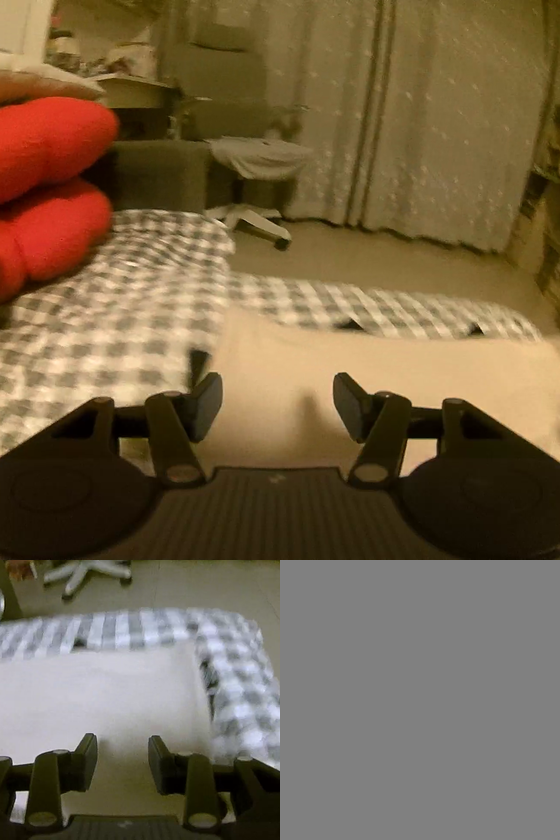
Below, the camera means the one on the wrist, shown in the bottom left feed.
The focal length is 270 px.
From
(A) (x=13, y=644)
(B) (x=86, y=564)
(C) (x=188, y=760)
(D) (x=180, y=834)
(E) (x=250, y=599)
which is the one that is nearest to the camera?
(D) (x=180, y=834)

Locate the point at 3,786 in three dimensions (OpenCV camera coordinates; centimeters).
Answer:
(-3.9, 2.6, 7.0)

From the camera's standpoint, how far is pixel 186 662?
0.21 m

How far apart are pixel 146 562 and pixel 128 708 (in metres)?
1.62

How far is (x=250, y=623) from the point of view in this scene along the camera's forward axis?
1.171 feet

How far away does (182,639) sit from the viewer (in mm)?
300

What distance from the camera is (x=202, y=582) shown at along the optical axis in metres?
1.31

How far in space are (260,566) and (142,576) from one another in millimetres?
735

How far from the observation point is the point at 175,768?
0.10 m

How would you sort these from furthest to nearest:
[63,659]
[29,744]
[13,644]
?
[13,644] > [63,659] > [29,744]

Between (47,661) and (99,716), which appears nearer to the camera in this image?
(99,716)

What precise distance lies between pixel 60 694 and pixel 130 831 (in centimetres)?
19.1

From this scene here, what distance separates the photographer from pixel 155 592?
1.27 meters

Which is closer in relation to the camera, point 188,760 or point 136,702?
point 188,760

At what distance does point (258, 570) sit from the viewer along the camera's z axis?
4.503 feet

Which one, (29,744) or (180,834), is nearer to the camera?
(180,834)

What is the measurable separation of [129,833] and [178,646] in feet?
0.63

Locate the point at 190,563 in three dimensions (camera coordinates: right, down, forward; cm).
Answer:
(31.9, -82.4, 150.2)

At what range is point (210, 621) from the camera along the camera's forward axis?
321 mm

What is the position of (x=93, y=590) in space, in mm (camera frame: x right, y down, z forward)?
(-247, -577, 1356)

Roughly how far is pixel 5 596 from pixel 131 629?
550mm

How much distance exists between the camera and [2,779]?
72mm

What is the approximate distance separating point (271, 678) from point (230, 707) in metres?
0.08
